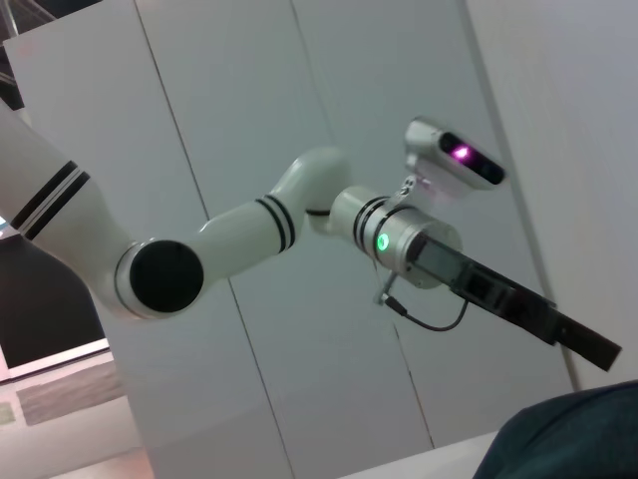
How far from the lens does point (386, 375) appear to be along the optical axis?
1.43 meters

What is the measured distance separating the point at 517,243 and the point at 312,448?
0.69 metres

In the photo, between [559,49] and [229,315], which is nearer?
[559,49]

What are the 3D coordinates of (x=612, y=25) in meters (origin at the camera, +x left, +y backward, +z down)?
(-0.346, -0.735, -0.261)

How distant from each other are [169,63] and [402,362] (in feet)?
2.95

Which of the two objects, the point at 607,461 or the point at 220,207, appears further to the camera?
the point at 220,207

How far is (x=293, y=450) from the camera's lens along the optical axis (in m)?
1.49

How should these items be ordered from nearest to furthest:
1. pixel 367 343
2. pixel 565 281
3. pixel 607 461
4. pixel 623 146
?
pixel 607 461
pixel 623 146
pixel 565 281
pixel 367 343

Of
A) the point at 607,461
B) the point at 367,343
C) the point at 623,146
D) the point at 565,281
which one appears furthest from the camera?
the point at 367,343

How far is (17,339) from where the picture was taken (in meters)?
4.95

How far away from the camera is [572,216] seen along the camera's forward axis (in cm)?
101.7

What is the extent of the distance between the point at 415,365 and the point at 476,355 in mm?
141

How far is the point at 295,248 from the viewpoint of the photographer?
1.44m

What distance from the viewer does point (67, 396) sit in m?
4.11

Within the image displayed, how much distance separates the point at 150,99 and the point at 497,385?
106.2cm

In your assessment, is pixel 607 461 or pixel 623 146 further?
pixel 623 146

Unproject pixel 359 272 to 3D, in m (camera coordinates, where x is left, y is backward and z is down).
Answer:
(-0.079, -1.414, 0.073)

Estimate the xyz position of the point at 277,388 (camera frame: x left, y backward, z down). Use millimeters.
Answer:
(118, -1476, 359)

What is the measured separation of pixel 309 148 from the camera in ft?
4.61

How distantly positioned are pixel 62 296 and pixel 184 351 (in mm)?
3738

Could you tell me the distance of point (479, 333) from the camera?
1.38m

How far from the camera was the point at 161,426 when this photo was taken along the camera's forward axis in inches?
60.53

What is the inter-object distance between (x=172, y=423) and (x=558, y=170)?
1094 millimetres
